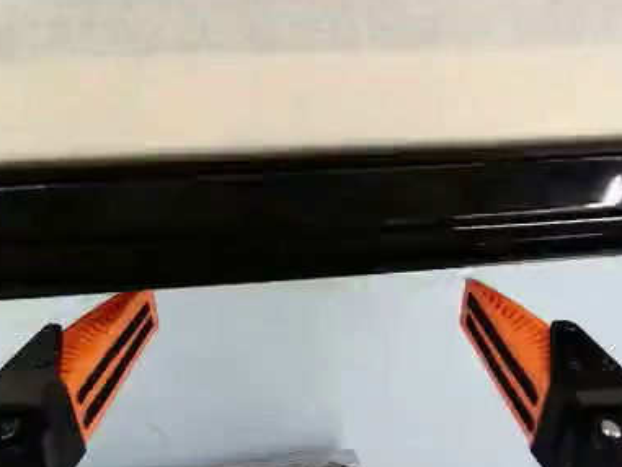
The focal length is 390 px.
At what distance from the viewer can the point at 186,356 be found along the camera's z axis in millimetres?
901

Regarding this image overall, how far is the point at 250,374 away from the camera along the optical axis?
0.915m

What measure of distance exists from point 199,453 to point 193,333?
0.267 metres

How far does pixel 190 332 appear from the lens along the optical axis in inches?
35.45

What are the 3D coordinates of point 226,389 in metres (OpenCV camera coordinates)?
(-0.194, 0.354, 0.911)

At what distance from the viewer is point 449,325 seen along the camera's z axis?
95.2 cm

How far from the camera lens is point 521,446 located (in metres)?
0.972

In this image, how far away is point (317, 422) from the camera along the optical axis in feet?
3.044

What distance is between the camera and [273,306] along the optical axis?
917 millimetres

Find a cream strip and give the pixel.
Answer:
(289, 82)

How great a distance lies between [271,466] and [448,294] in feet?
1.818

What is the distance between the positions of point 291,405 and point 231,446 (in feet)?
0.533

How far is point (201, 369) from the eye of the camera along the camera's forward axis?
90.5 centimetres

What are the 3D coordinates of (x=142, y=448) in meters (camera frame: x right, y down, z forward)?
(-0.376, 0.478, 0.895)

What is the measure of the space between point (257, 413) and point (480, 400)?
53.1 cm
